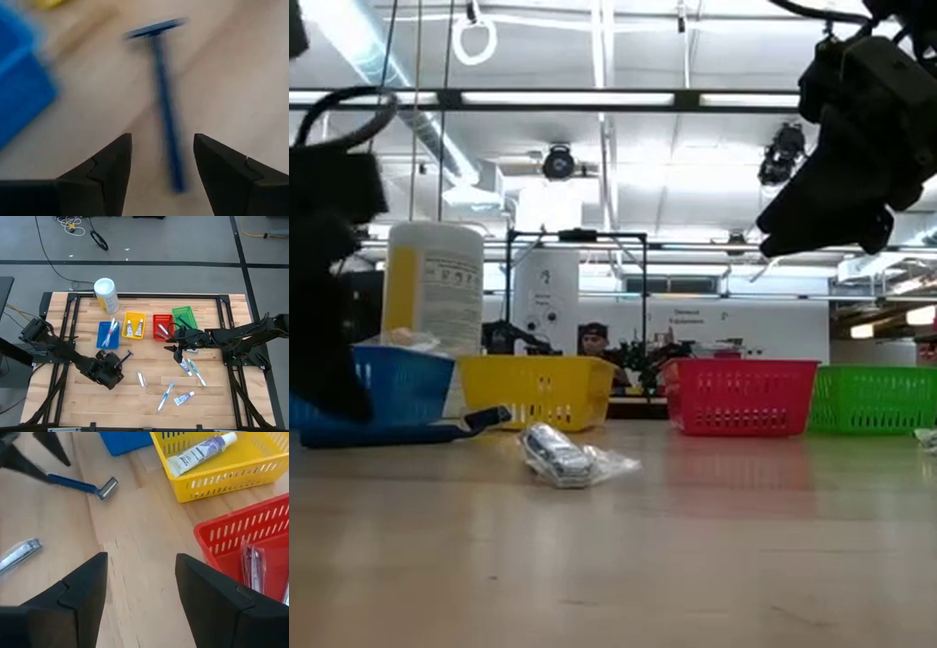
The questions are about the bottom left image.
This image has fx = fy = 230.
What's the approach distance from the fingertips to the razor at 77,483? I'd say 0.233 m.
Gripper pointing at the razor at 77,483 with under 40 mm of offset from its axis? No.
